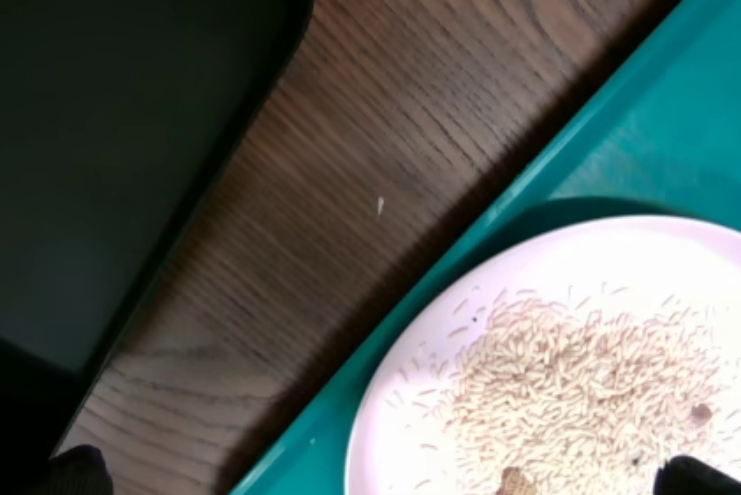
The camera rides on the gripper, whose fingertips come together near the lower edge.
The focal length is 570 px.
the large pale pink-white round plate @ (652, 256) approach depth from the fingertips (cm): 10.2
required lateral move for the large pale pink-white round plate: right
